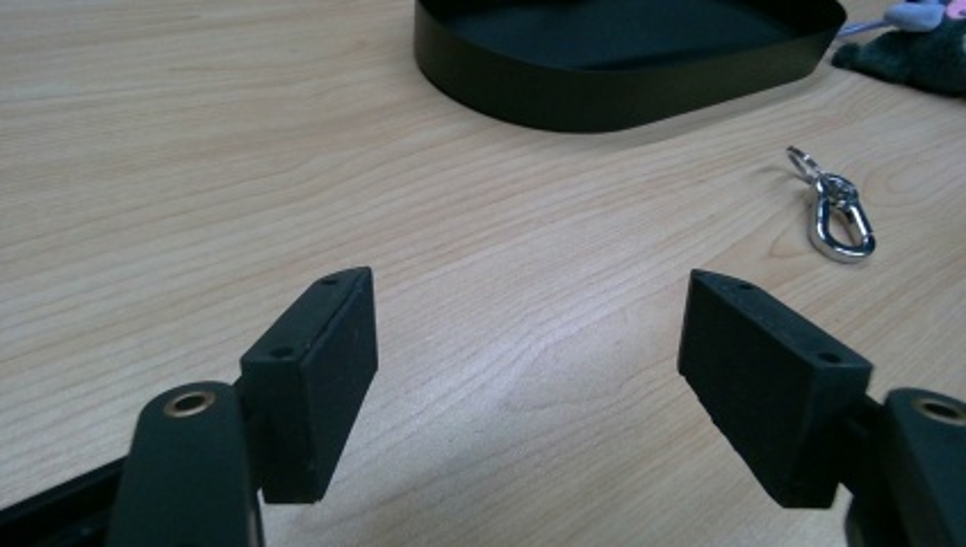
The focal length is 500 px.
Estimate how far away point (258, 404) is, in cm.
6.6
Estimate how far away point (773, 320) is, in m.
0.078
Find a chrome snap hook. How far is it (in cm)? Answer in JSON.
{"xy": [837, 192], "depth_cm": 21.2}
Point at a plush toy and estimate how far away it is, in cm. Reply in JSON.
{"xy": [914, 55], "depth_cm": 31.0}
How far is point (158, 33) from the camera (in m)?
0.256
